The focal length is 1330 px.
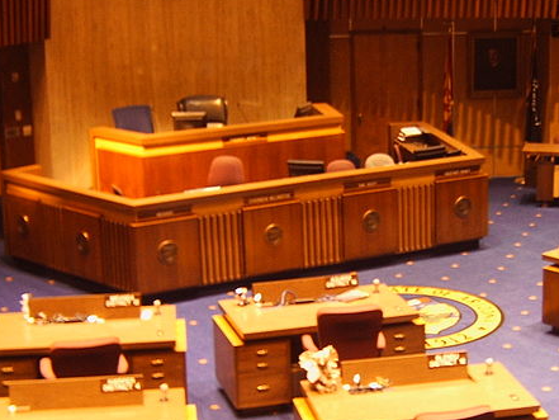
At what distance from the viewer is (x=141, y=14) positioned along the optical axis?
15.9m

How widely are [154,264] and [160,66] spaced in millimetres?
4339

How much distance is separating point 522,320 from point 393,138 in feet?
12.6

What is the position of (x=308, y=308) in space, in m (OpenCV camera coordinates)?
(0.22, 0.75, 10.05)

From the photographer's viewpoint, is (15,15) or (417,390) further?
(15,15)

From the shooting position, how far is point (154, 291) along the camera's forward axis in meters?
12.4

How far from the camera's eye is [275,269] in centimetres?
1309

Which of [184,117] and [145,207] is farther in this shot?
[184,117]

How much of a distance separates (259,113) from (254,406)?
719cm

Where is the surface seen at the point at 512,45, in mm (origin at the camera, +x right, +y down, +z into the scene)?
(2991, -2114, 17007)

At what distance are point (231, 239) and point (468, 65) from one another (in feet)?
18.0

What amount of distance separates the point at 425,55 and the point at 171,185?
458 centimetres

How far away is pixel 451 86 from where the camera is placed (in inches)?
667

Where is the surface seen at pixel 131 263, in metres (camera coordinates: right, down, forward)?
(-1.36, 0.49, 12.38)

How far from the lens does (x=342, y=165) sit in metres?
13.8

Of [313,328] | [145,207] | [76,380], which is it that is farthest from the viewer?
[145,207]

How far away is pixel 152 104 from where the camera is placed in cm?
1612

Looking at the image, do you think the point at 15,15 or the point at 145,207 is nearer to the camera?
the point at 145,207

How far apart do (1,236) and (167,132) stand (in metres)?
2.23

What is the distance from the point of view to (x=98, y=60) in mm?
15664

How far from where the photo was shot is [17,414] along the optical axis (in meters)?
8.12

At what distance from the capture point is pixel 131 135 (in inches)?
545

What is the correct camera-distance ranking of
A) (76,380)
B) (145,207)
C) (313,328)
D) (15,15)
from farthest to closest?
(15,15) → (145,207) → (313,328) → (76,380)
